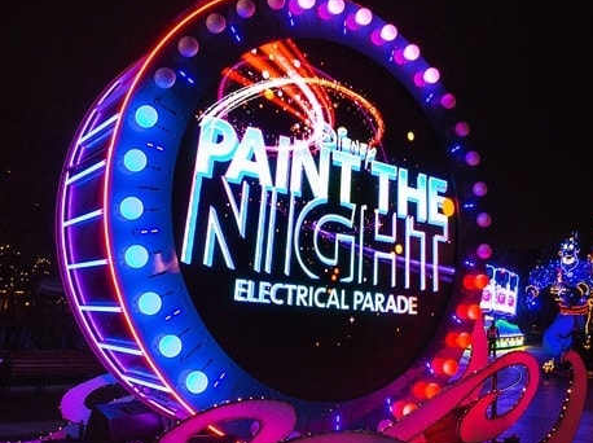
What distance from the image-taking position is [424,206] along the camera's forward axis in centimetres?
594

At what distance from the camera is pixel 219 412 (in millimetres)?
3578

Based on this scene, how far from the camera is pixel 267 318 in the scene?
4.74 metres

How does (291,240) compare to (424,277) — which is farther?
(424,277)

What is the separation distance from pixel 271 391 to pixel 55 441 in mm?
2277

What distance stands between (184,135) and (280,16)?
1353mm

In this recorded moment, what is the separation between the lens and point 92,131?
14.4 feet

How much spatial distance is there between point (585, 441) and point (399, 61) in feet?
23.2

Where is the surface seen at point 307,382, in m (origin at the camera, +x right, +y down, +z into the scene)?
(0.09, 1.35, 4.98)

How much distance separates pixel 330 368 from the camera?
5.12 meters

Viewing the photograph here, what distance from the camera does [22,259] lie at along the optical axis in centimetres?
2147

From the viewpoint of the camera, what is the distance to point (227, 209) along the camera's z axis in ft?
14.9

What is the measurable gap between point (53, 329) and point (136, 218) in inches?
549

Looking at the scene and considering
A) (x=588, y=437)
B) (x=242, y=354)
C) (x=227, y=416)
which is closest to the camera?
(x=227, y=416)

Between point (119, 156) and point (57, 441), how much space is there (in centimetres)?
302

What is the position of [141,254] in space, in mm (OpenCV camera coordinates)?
(-1003, 216, 3883)

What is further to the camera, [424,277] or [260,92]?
[424,277]

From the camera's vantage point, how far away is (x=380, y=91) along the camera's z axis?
5856 millimetres

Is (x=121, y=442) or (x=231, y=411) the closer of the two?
(x=231, y=411)

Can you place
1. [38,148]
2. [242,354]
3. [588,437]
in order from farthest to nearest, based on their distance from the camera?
[38,148], [588,437], [242,354]

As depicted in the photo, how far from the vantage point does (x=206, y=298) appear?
14.3ft

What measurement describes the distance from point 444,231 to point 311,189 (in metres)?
1.72

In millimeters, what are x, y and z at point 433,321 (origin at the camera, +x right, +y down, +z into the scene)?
(1333, 981, 5820)
